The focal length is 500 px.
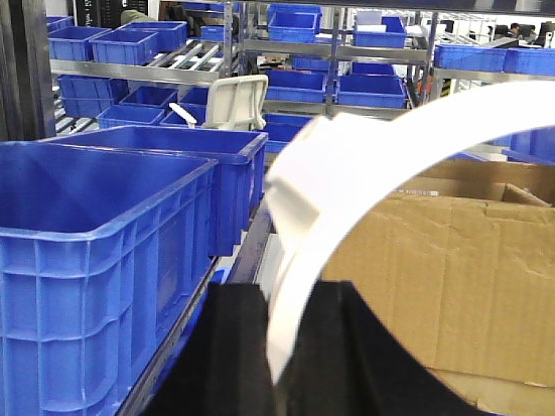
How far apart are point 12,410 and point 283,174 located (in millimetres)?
353

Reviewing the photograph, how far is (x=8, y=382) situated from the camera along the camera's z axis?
35.8 cm

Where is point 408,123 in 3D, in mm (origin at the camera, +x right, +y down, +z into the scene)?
(26, -17, 98)

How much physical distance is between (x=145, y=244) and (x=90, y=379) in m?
0.115

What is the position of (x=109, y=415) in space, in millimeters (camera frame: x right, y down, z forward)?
(-129, 159, 397)

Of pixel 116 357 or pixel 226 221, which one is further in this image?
pixel 226 221

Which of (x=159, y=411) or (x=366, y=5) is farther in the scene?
(x=366, y=5)

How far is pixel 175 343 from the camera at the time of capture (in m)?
0.571

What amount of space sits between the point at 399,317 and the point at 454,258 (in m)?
0.071

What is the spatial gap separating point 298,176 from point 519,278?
0.367 m

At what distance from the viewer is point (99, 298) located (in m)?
0.369

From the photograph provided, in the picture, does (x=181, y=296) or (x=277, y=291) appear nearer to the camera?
(x=277, y=291)

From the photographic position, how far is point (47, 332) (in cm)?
35.6

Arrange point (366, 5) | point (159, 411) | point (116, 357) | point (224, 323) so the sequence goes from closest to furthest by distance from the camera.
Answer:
point (159, 411)
point (224, 323)
point (116, 357)
point (366, 5)

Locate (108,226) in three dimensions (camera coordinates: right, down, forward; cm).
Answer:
(-12.1, 1.3, 36.2)

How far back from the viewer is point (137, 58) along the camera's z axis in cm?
252.4

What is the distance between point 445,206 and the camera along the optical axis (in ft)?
1.365

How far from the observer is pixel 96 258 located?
35.2 centimetres

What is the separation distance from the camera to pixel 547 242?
1.318 feet

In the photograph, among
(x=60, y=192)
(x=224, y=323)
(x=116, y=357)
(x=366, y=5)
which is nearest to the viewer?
(x=224, y=323)

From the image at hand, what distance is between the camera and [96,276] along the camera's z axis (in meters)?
0.358

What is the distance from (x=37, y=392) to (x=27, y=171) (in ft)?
1.530

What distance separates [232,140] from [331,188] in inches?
33.95
